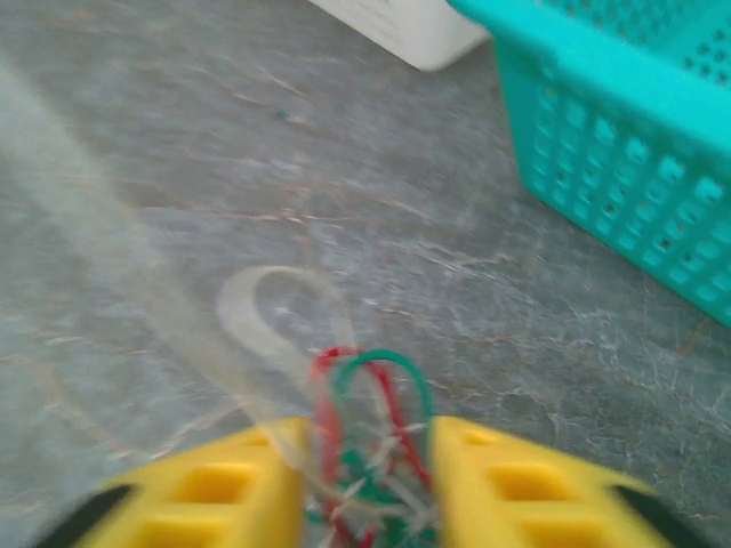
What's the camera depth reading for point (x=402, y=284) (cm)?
19.7 cm

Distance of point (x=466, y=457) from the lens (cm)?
7.2 cm

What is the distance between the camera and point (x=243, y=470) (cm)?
7.0 cm

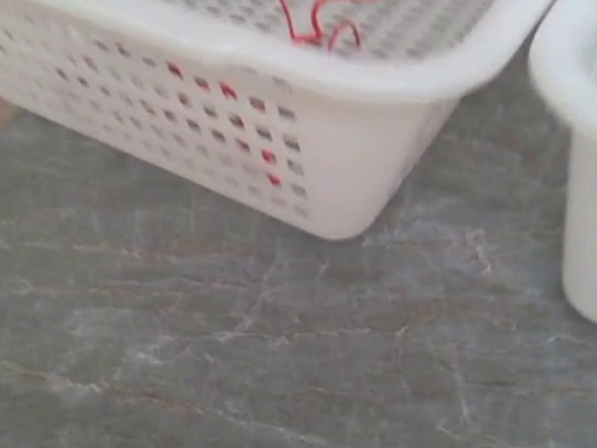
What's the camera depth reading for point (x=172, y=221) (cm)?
28.0 cm

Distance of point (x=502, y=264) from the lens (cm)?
26.8 cm

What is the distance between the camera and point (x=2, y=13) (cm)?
23.8 cm

